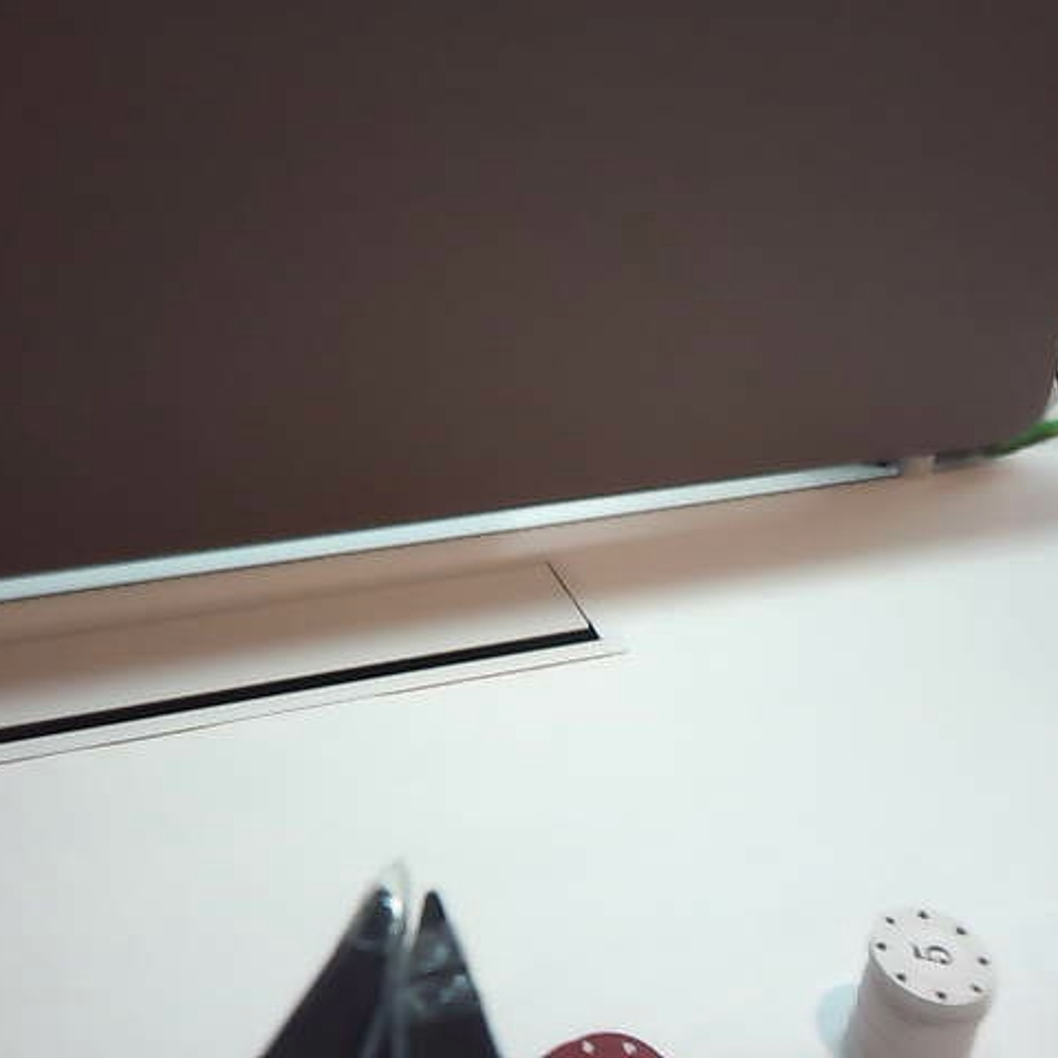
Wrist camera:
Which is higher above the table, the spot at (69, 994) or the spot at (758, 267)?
the spot at (758, 267)

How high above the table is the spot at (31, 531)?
5.4 cm

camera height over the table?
33.6 cm

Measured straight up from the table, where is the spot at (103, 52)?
30.4 cm

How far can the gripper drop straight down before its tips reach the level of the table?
25.7 cm

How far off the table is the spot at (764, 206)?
21.4 cm

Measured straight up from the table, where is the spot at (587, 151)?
25.1 cm

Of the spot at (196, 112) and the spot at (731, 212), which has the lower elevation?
the spot at (731, 212)

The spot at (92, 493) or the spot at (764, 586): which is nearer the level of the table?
the spot at (764, 586)

